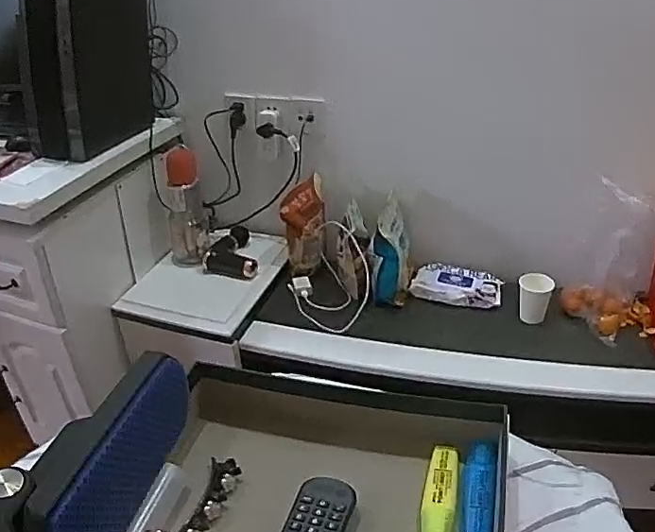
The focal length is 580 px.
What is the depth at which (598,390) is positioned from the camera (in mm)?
957

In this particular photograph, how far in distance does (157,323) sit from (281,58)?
624mm

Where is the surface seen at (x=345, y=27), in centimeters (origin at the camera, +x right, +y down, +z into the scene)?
(2.7, -49.2, 114.3)

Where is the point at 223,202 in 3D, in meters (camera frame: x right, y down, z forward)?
(-0.259, -0.151, 1.423)

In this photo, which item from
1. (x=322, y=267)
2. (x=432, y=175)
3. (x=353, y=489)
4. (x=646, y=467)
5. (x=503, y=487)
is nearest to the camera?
(x=503, y=487)

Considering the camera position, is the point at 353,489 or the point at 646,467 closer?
the point at 353,489

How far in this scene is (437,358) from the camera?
1074 mm

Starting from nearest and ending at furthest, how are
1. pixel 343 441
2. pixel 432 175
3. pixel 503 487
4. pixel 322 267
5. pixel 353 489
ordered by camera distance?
pixel 503 487 → pixel 353 489 → pixel 343 441 → pixel 432 175 → pixel 322 267

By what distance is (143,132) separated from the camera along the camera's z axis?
1267 mm

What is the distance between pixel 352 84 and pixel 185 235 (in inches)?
19.85

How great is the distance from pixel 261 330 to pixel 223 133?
479 mm

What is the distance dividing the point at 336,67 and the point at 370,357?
60.4 centimetres

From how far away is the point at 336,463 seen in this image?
1.582 ft

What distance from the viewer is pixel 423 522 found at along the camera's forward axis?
1.345 ft

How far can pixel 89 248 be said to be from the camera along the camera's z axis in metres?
1.111

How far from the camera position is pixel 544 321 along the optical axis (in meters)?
1.152

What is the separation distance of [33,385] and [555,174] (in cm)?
124.2

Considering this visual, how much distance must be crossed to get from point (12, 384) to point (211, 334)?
56.4 cm

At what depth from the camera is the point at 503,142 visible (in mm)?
1145

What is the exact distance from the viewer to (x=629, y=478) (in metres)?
1.013

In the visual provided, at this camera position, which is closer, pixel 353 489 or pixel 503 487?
pixel 503 487

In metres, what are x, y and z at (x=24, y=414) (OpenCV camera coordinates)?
(-0.764, 0.382, 1.283)
